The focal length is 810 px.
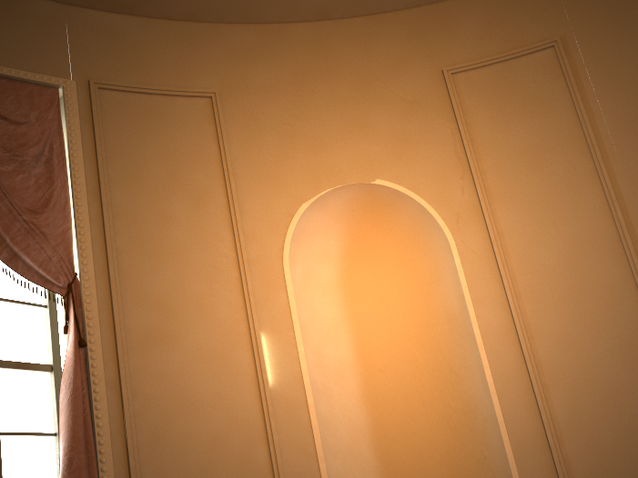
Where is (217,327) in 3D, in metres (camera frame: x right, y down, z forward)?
(-0.50, 0.44, 4.00)

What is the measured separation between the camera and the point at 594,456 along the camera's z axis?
388 centimetres

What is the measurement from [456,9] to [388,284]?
174cm

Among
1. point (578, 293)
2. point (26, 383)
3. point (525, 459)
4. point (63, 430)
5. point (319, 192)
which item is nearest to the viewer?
point (63, 430)

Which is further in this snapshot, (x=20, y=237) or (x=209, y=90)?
(x=209, y=90)

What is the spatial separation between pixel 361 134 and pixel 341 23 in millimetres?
789

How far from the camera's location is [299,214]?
4395mm

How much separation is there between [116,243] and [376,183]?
4.79ft

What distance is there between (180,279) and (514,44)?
241 centimetres

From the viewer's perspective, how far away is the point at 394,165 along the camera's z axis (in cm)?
458

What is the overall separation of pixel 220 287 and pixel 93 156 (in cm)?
92

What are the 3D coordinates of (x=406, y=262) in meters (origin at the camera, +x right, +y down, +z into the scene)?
(0.51, 0.14, 4.72)

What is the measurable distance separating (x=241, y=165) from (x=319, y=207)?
1.63 feet

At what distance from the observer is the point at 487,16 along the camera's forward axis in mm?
4901

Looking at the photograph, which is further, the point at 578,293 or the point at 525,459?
the point at 578,293

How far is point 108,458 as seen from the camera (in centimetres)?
351

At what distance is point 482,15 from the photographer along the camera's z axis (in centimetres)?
491

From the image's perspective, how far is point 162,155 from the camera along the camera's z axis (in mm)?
4315

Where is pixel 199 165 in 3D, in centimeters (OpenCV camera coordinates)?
(-63, -39, 437)

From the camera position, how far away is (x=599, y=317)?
412 centimetres

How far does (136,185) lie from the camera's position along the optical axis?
13.7ft

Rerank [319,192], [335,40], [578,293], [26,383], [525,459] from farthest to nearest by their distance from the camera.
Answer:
1. [335,40]
2. [319,192]
3. [578,293]
4. [525,459]
5. [26,383]

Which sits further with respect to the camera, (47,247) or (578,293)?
(578,293)
